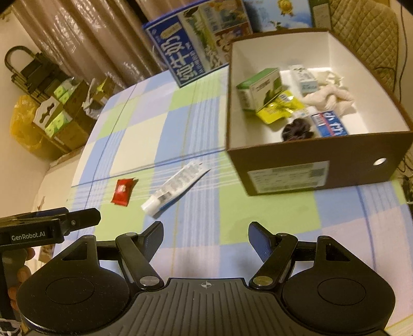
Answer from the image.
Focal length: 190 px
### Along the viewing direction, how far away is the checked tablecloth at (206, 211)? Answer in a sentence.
I'd say 31.1 cm.

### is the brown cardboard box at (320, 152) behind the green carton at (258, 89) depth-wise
No

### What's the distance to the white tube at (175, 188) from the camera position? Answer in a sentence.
I'd say 34.7 cm.

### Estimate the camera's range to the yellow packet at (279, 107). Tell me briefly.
33.6 cm from the camera.

